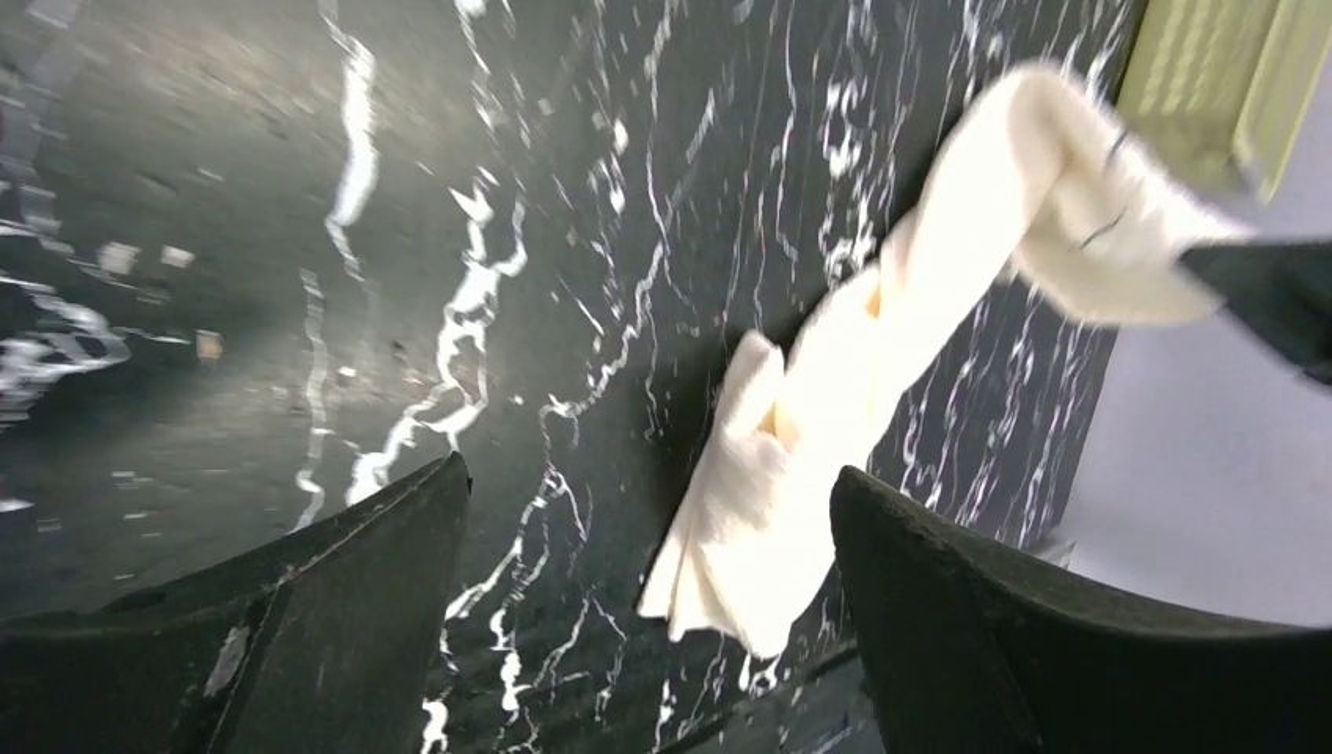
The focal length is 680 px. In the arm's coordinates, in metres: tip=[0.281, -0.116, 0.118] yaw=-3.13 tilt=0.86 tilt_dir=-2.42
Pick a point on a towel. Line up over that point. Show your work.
Towel: at (1051, 208)
Going straight down, the gripper lands at: (439, 358)
Offset right in the image ~ 0.333 m
Offset up in the image ~ 0.030 m
Image right, in the arm's axes = (cos(yaw), sin(yaw)) = (cos(-3.13), sin(-3.13)) = (-1.000, -0.012)
Image up, in the arm's axes = (-sin(yaw), cos(yaw)) = (0.012, -1.000)
Move = offset right * image right + offset up * image up = 0.333 * (-1.000, -0.012) + 0.030 * (0.012, -1.000) = (-0.333, -0.034) m
Goal = tip + move = (0.281, -0.116) + (-0.333, -0.034) = (-0.052, -0.150) m
Distance to move = sqrt((-0.333)**2 + (-0.034)**2) = 0.335 m
Already lined up (within 0.02 m)? 0.335 >= 0.02, so no
